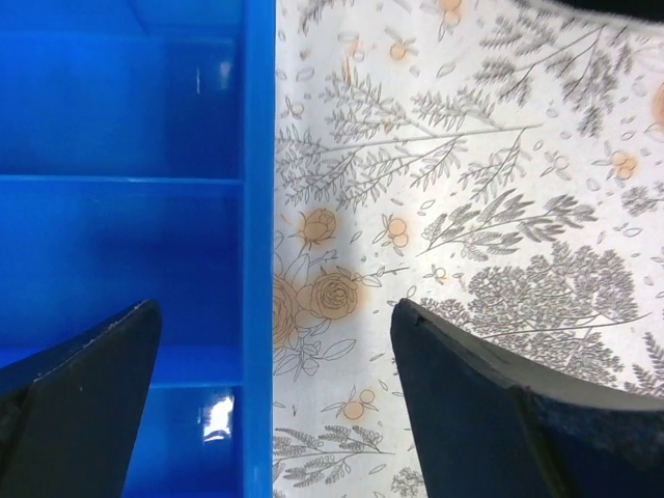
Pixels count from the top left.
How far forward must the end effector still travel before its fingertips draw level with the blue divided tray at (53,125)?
0.115 meters.
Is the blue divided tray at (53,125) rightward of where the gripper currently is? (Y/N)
N.
